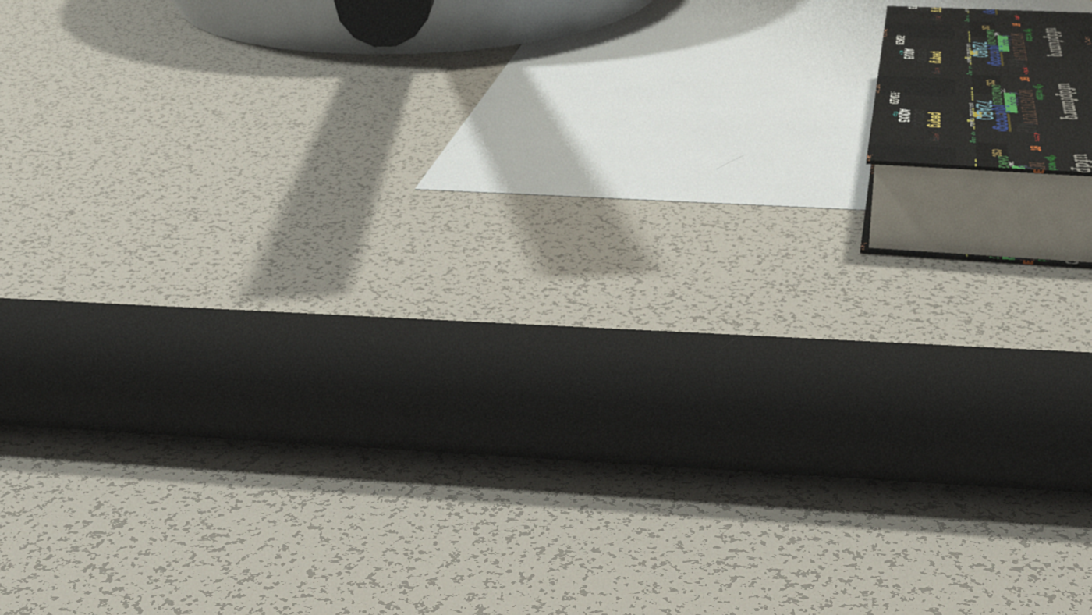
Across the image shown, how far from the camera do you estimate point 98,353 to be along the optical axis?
0.957ft

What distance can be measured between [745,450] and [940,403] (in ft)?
0.113

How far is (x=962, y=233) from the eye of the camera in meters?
0.374

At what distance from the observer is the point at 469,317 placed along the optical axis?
13.88 inches

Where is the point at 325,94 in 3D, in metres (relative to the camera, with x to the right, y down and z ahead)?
(-0.071, -0.069, 0.509)

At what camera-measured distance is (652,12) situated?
0.597 metres

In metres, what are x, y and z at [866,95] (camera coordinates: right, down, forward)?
(0.101, -0.067, 0.496)

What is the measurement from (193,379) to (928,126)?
199 millimetres

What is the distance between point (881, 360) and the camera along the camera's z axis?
27.4cm

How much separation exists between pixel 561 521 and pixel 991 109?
0.628 ft

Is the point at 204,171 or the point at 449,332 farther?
the point at 204,171

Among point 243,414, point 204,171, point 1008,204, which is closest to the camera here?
point 243,414

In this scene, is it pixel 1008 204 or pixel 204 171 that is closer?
pixel 1008 204

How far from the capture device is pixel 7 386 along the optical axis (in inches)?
11.61

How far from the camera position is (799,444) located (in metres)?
0.273

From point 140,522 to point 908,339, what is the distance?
0.164 meters

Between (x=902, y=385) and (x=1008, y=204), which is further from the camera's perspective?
(x=1008, y=204)

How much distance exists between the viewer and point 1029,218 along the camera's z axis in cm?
36.9

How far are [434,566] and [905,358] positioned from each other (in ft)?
0.291

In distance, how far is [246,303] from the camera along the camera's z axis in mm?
362

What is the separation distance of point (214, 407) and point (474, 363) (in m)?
0.049

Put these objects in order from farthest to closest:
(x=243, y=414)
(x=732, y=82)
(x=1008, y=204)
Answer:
(x=732, y=82) → (x=1008, y=204) → (x=243, y=414)

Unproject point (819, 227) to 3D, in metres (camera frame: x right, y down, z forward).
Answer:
(0.069, -0.020, 0.397)
